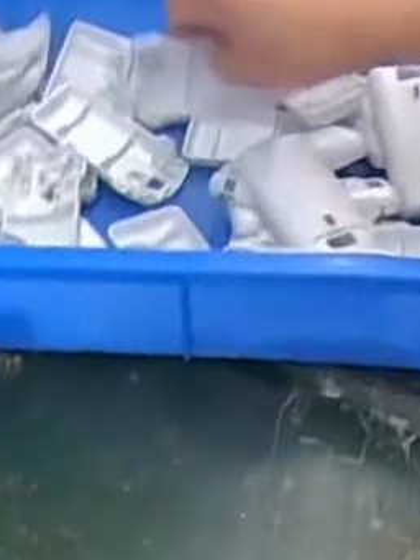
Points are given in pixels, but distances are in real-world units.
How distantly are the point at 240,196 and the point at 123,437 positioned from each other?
154mm

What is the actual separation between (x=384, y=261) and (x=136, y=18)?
31.6 cm

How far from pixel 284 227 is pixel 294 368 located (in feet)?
0.29

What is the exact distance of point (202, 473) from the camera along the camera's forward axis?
44.5 centimetres

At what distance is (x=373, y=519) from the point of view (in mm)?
419

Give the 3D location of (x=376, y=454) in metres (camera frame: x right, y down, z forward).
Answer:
(0.078, 0.082, 0.446)

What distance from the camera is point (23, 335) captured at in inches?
19.25

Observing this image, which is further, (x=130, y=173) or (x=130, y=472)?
(x=130, y=173)

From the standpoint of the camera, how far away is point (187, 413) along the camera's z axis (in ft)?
1.54

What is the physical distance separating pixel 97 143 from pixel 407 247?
20.8 cm

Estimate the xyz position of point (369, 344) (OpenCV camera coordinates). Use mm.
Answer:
(77, 32, 465)

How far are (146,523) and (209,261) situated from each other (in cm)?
12.1

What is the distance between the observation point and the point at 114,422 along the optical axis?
1.533 ft

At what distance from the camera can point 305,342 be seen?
469 mm

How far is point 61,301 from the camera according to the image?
460mm

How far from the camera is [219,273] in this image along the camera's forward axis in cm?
43.5

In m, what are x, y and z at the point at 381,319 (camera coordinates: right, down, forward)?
(0.079, 0.019, 0.449)

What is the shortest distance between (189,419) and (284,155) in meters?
0.16

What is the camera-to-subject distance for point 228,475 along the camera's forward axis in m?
0.44
